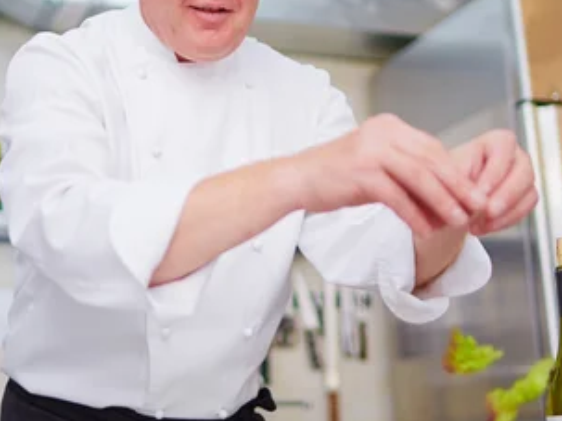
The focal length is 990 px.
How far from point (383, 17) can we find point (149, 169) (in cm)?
200

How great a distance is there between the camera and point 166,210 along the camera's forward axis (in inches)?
36.7

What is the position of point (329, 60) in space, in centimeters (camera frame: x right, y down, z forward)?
(17, -52, 348)

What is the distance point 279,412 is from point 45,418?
1954 millimetres

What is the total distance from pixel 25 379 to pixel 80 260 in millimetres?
417

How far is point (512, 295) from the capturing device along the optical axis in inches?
107

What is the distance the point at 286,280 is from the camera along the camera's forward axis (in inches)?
55.7

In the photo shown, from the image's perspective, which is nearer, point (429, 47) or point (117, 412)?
point (117, 412)

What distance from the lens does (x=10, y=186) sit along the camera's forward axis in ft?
3.57

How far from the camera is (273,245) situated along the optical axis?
4.53 ft

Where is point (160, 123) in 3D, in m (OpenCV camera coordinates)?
(-0.17, -0.12, 1.37)

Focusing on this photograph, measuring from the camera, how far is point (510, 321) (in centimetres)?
272

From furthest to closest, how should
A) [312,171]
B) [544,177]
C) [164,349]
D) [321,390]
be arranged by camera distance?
1. [321,390]
2. [544,177]
3. [164,349]
4. [312,171]

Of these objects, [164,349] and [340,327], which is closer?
[164,349]

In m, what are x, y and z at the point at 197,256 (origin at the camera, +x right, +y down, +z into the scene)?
(-0.08, 0.04, 0.95)

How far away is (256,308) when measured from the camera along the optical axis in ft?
4.47

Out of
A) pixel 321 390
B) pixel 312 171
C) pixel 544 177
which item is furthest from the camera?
pixel 321 390

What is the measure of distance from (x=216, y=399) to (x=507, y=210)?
50cm

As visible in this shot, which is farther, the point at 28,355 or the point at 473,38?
the point at 473,38

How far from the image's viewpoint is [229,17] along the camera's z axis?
1297 millimetres

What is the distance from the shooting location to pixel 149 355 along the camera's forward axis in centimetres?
125

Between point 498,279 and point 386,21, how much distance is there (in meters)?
0.93

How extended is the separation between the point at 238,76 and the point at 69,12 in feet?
4.73
